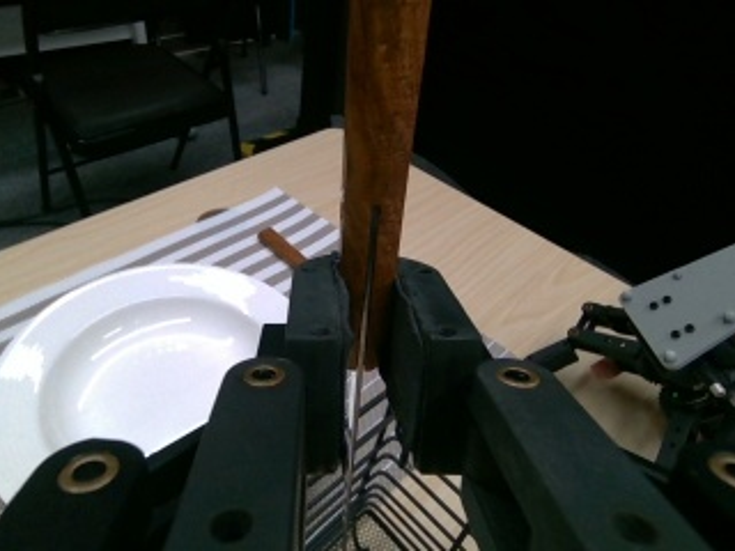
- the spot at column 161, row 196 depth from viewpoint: 0.498 metres
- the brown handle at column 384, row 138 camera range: 0.081 metres
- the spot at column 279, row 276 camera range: 0.433 metres
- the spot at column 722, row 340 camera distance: 0.269 metres
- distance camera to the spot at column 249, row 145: 1.731 metres
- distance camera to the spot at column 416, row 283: 0.097 metres
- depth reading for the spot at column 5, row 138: 1.653 metres
